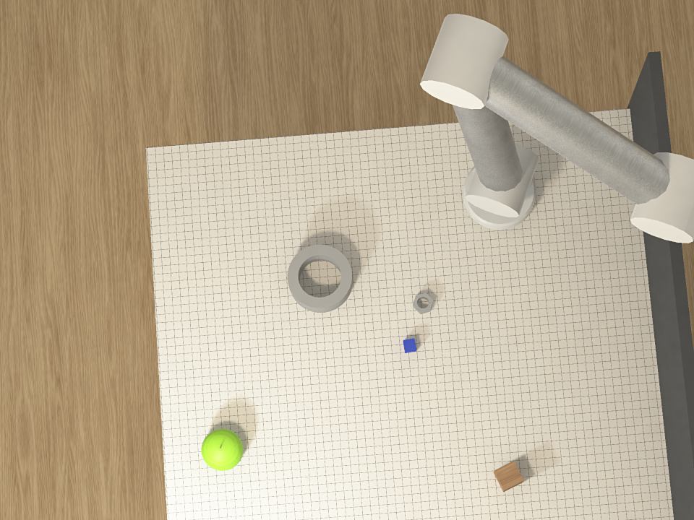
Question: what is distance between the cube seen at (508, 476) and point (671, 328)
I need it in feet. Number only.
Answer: 1.3

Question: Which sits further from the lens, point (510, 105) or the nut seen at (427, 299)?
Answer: nut seen at (427, 299)

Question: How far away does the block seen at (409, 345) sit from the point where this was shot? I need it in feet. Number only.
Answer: 11.9

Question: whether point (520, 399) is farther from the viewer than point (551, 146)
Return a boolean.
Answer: True

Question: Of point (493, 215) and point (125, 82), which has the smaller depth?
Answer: point (493, 215)

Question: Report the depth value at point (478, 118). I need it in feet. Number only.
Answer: 10.3

